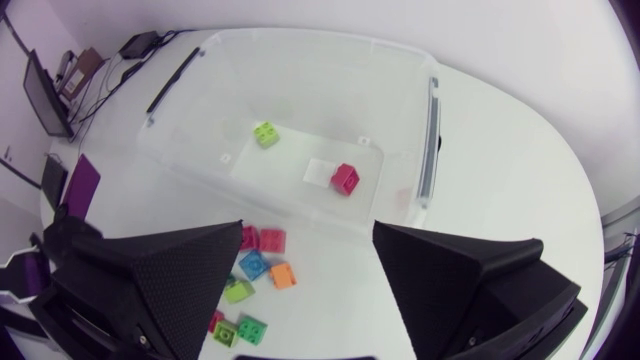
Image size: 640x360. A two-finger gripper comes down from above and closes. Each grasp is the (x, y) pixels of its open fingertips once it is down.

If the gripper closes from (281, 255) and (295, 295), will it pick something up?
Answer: No

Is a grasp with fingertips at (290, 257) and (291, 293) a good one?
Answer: No

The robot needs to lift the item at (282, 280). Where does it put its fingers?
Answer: [[268, 268], [303, 275]]

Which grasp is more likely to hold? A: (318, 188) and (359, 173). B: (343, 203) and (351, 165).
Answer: B

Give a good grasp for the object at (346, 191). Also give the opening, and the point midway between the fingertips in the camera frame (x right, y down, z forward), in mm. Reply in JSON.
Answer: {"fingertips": [[333, 208], [362, 163]], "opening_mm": 79, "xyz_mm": [53, 23, 317]}

